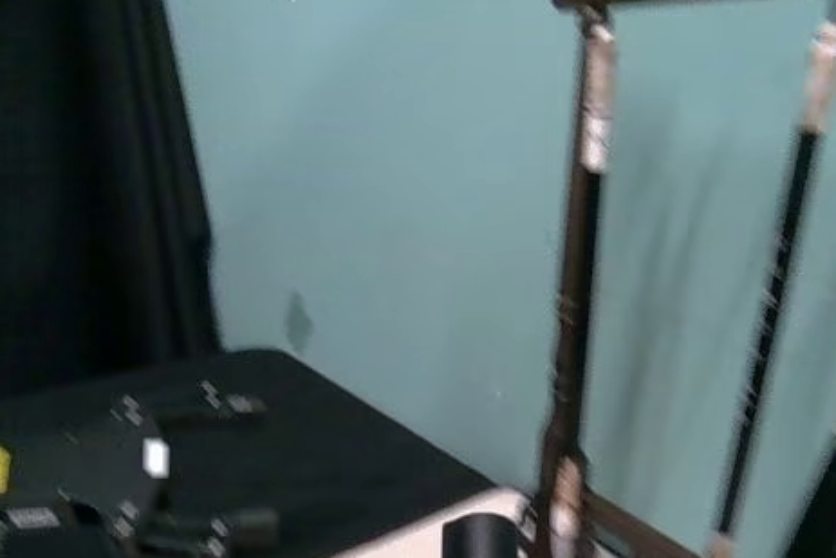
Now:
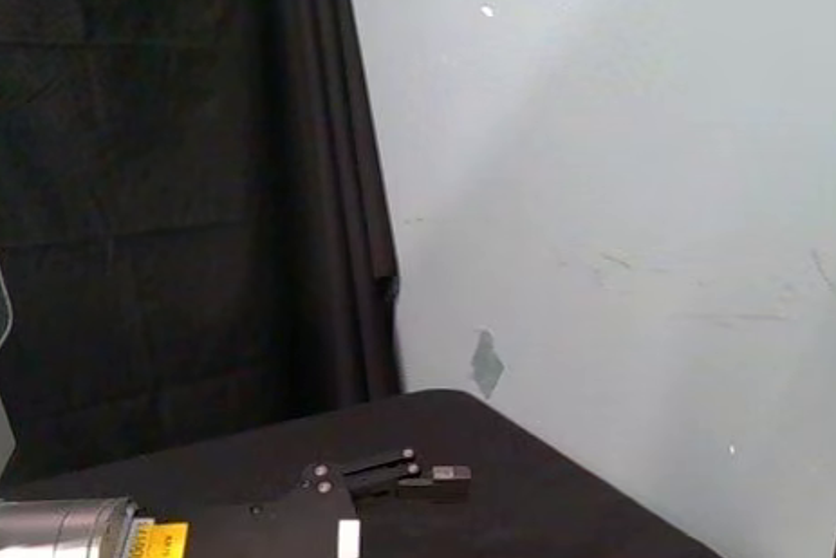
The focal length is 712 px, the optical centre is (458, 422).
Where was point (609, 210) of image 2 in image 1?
[396, 185]
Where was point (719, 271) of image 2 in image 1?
[481, 241]
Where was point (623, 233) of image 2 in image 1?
[408, 206]
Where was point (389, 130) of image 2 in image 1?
[199, 93]
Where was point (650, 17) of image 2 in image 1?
[423, 20]
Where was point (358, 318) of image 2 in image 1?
[174, 277]
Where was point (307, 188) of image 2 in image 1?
[116, 146]
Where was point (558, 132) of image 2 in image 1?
[353, 112]
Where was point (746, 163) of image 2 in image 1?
[497, 153]
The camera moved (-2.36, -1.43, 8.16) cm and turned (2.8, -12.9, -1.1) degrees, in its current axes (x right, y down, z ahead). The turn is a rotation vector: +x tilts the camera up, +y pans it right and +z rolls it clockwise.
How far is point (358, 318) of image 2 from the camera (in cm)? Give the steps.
Match in image 1: (174, 277)
Lens distortion: small
Without the rotation = (174, 277) rotated by (-2.8, 12.9, 1.1) degrees = (351, 317)
Disparity in x = 351 - 358 = -7 px, too small to triangulate
Depth ≈ 85.7 cm
